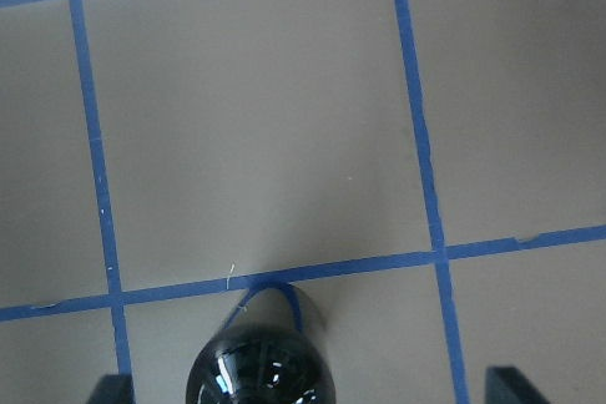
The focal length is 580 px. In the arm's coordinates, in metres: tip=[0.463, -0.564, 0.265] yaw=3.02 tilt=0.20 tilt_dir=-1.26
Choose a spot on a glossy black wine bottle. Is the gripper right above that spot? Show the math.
Glossy black wine bottle: at (261, 387)
Going straight down, the gripper lands at: (312, 281)
Error right in the picture: about -0.023 m
Error up in the picture: about -0.029 m
Picture right, in the arm's axes = (cos(yaw), sin(yaw)) = (cos(3.02), sin(3.02)) = (-0.993, 0.121)
Picture up, in the arm's axes = (-sin(yaw), cos(yaw)) = (-0.121, -0.993)
Move = error right * picture right + error up * picture up = -0.023 * (-0.993, 0.121) + (-0.029) * (-0.121, -0.993) = (0.026, 0.026) m
Goal = tip + move = (0.463, -0.564) + (0.026, 0.026) = (0.489, -0.538) m
Length of the move = sqrt(0.026^2 + 0.026^2) = 0.037 m
Lined up (within 0.02 m)? 0.037 >= 0.02, so no
